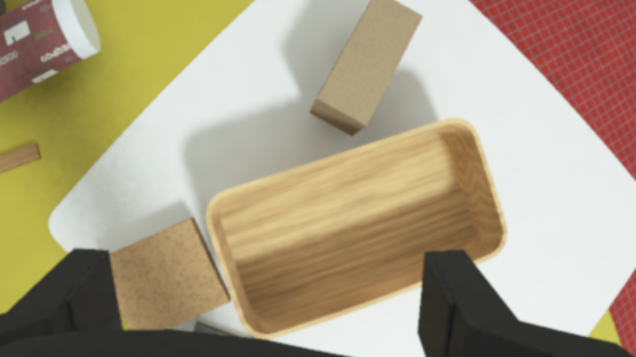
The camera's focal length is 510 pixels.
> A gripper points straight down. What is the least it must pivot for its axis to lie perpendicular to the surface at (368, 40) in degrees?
0
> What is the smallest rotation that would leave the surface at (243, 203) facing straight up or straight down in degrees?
0
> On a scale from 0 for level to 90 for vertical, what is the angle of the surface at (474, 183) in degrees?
90
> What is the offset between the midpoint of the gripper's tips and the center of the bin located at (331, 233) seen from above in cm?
7.1
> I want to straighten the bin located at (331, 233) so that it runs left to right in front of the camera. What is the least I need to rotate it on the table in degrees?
18
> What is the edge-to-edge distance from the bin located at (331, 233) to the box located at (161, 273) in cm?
0.9
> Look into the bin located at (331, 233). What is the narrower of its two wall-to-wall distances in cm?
10.8
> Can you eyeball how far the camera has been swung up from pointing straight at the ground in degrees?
6
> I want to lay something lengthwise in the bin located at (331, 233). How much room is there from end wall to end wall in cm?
21.2
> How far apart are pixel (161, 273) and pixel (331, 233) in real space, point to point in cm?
14.9
